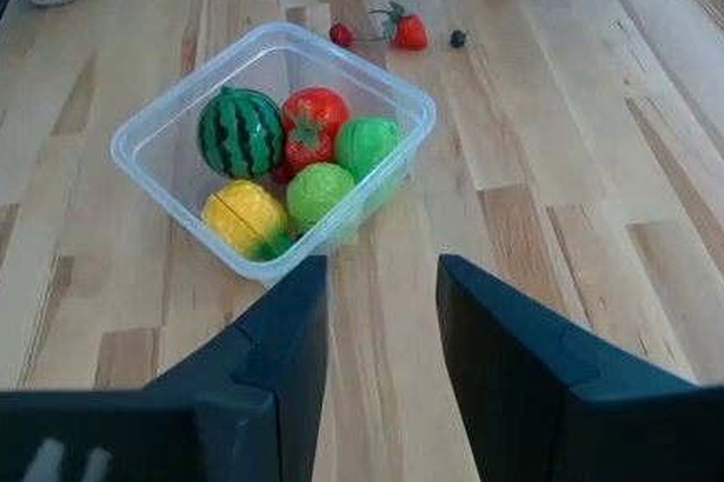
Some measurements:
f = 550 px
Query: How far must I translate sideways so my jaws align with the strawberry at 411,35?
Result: The lateral offset of the strawberry at 411,35 from the gripper fingertips is 51 mm to the right.
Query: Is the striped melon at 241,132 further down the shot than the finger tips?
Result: No.
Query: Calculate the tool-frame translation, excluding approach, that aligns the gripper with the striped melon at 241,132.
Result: Aligning the claw with the striped melon at 241,132 in the tool frame takes 79 mm to the left and 43 mm down.
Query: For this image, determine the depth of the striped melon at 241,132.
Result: The scene depth at the striped melon at 241,132 is 371 mm.
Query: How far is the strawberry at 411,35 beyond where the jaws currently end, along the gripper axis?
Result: Along where the gripper points, the separation between its tips and the strawberry at 411,35 is 418 mm.
